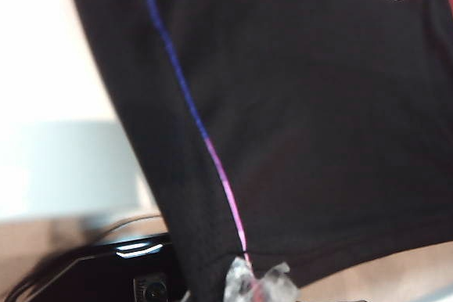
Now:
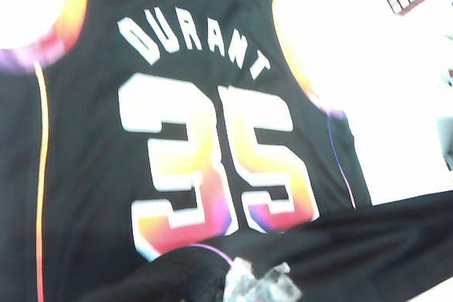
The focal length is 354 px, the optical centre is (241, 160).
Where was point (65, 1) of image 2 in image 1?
out of view
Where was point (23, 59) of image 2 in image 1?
out of view
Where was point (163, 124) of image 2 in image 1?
out of view
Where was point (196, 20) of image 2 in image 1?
out of view
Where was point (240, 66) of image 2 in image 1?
out of view
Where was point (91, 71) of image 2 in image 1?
out of view
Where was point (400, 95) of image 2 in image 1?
out of view
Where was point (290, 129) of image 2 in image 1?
out of view
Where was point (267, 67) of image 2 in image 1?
out of view
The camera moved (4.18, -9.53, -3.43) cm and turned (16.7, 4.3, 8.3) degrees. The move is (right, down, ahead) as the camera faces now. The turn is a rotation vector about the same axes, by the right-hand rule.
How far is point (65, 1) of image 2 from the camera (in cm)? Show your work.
Same point in image 1: out of view, so can't triangulate
Depth by eye ≈ 33.1 cm
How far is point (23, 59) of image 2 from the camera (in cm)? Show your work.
Same point in image 1: out of view, so can't triangulate
Depth by eye ≈ 29.0 cm
